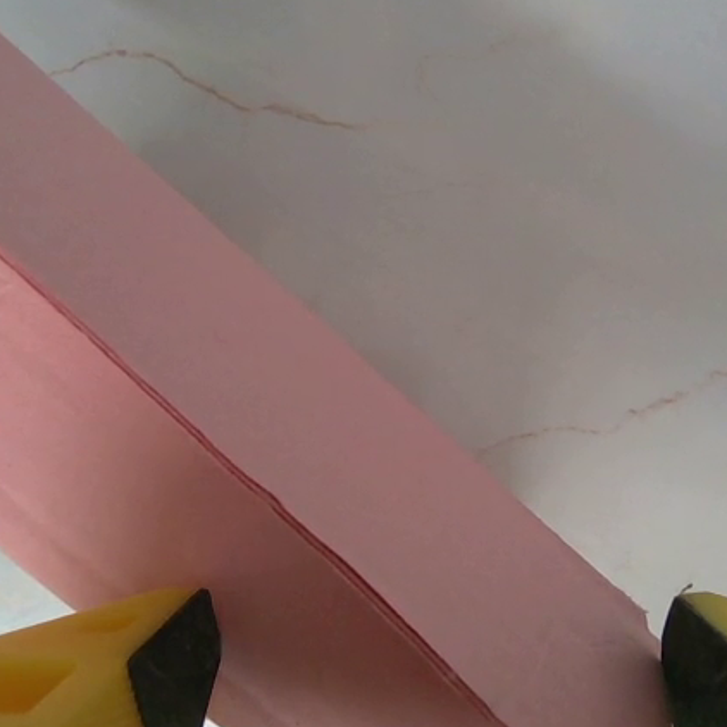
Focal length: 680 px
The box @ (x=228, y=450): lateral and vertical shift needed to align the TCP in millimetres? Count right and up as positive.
(-27, +25)
